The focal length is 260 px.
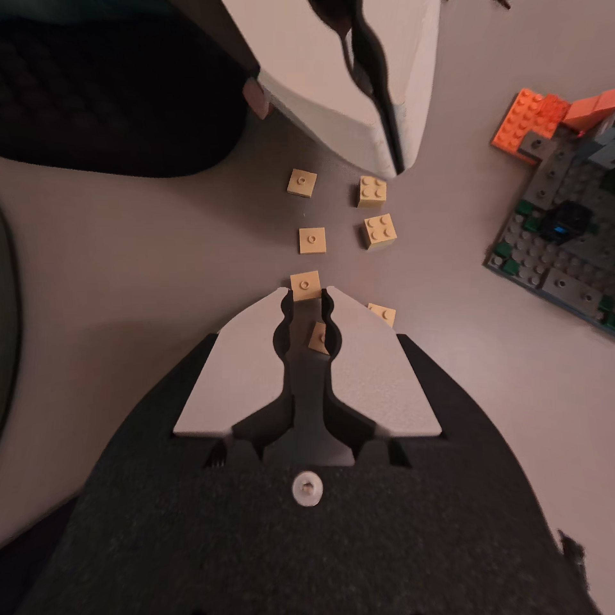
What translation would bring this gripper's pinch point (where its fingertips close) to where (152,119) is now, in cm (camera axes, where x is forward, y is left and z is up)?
(1.1, 9.3, 10.5)

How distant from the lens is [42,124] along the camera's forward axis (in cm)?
15.3

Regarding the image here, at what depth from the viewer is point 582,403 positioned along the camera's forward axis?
14.8 centimetres

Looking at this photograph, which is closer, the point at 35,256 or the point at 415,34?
the point at 415,34

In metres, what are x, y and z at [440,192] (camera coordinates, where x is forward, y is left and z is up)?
(0.170, -0.088, 0.076)

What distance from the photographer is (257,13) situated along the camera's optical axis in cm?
7.7

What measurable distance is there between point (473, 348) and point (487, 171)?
11.8 centimetres

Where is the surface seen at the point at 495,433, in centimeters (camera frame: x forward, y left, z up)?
(6.3, -4.6, -3.1)

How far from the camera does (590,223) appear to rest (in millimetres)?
160

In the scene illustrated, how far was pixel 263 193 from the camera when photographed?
0.552 ft

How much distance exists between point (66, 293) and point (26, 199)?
71 millimetres

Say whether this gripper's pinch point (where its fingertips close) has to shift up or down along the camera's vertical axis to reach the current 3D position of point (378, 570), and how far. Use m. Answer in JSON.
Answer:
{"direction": "down", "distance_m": 0.049}

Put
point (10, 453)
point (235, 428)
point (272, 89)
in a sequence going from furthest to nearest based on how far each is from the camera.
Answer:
point (10, 453), point (272, 89), point (235, 428)

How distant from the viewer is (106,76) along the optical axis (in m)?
0.159

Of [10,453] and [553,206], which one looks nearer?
[10,453]

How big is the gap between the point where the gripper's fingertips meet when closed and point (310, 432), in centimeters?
7.9

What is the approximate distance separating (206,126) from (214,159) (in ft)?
0.057

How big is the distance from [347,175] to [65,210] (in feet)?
0.598

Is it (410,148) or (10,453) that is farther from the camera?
(10,453)

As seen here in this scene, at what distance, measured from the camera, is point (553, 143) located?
168mm

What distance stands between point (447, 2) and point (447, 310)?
23.6cm

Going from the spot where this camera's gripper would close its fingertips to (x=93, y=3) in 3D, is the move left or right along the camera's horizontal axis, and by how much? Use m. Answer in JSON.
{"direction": "left", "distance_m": 0.128}

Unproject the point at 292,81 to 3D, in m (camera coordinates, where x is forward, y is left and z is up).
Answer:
(0.081, 0.005, 0.071)

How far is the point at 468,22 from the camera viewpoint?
192mm

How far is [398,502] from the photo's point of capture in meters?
0.048

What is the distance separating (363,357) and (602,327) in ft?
0.555

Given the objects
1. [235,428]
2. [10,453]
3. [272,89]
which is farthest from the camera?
[10,453]
